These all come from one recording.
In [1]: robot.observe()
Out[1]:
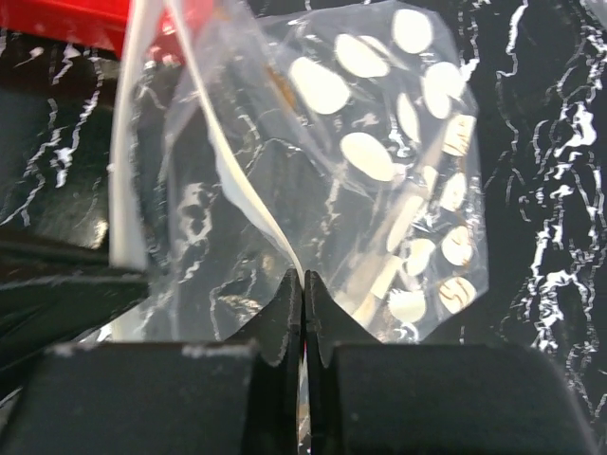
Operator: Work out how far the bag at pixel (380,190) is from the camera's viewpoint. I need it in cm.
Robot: 29.1
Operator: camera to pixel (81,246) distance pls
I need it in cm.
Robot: 13.2
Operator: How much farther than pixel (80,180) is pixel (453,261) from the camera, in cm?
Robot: 5.4
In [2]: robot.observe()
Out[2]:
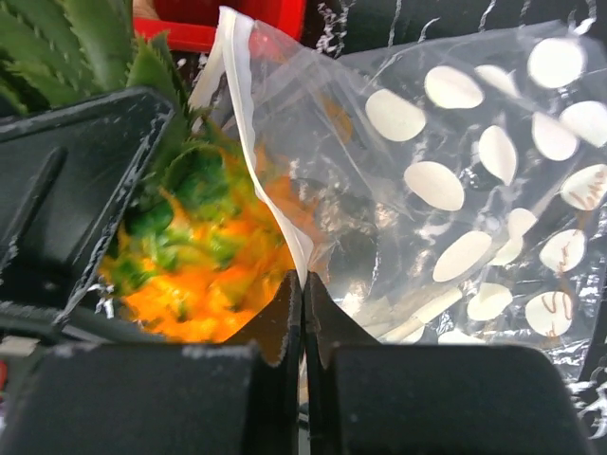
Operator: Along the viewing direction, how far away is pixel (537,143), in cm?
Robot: 28.9
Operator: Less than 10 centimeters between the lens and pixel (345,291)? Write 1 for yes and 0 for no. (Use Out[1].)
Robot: 0
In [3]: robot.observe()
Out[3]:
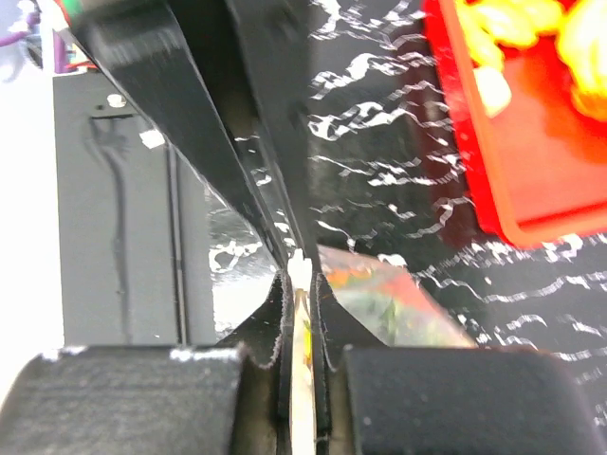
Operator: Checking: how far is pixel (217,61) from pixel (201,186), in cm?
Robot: 29.0
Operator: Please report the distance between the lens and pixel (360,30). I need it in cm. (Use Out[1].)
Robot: 29.1
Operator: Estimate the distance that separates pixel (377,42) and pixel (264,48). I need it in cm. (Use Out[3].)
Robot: 35.4
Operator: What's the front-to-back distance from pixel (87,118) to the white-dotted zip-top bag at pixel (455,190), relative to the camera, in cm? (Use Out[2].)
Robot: 18.0
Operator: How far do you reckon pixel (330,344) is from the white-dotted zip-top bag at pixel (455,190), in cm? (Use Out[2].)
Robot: 25.0
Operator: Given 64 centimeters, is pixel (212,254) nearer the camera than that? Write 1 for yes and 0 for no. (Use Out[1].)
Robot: 1
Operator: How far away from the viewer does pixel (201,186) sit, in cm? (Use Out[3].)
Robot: 39.7
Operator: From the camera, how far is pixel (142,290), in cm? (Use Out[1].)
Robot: 13.8
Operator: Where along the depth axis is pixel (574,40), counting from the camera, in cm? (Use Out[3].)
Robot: 36.0
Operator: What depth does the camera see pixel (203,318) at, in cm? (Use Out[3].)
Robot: 38.9
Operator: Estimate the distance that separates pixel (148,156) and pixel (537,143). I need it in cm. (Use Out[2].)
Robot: 28.9
